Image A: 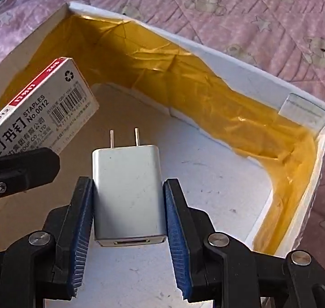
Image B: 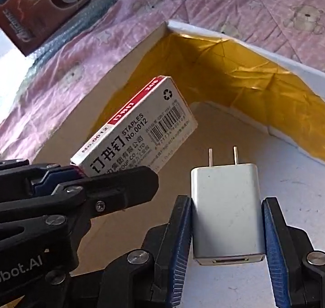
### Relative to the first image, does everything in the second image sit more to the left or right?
right

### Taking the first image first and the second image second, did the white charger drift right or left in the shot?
right

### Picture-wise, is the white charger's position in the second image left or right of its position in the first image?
right

